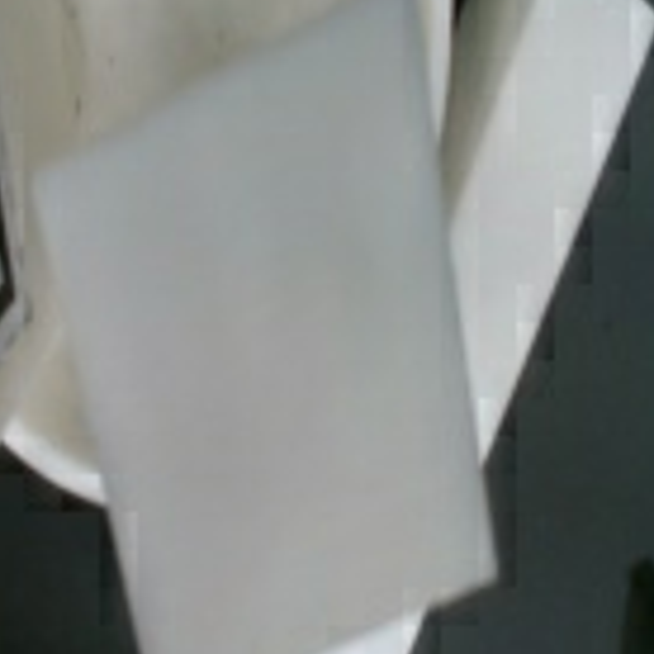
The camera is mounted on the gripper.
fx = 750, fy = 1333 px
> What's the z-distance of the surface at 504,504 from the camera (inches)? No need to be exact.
7 inches
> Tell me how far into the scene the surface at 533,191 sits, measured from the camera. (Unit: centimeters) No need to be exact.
14 centimeters
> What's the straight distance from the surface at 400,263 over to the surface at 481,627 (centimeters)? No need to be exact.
13 centimeters
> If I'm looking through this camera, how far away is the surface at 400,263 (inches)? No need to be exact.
3 inches
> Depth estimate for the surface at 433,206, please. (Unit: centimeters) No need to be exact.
7 centimeters
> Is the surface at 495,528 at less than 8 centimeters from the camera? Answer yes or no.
no
